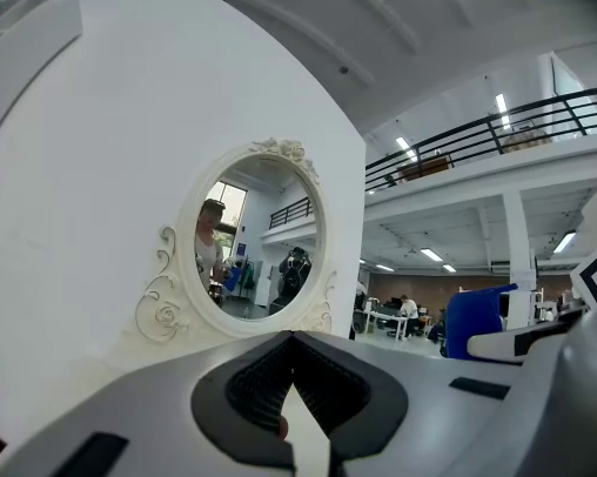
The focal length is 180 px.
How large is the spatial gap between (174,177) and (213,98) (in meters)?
0.328

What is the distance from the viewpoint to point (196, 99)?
1.460ft

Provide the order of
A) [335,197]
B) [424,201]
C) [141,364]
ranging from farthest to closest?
[424,201]
[335,197]
[141,364]

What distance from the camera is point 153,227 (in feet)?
1.218

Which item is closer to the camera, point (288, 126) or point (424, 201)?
point (288, 126)

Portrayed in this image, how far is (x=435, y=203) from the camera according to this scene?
213.7 cm

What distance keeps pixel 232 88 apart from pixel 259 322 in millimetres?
839

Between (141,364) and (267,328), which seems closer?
(141,364)

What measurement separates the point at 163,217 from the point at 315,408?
1.634ft

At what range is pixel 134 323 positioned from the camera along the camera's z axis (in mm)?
314

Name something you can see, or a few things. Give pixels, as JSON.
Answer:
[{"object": "mirror", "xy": [259, 241]}]

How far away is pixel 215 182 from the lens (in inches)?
18.70

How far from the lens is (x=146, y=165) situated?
36.2 centimetres

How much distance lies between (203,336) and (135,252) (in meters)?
0.288

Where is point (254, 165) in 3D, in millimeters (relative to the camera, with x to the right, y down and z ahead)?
(-149, -254, 575)

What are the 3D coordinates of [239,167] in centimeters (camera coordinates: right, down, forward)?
(-18.9, -23.1, 53.3)

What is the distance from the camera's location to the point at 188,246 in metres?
0.416

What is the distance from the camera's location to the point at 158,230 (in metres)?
0.378
